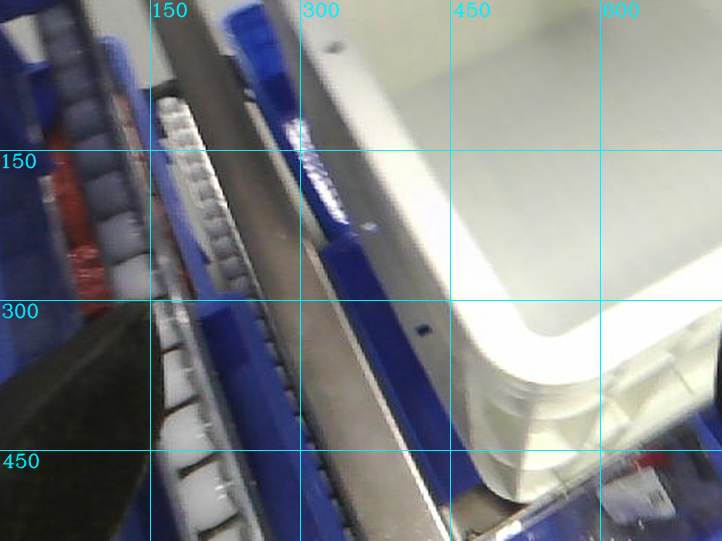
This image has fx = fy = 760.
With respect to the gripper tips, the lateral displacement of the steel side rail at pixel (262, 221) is 105 mm to the left.
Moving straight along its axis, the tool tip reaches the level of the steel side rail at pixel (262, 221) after 319 mm.
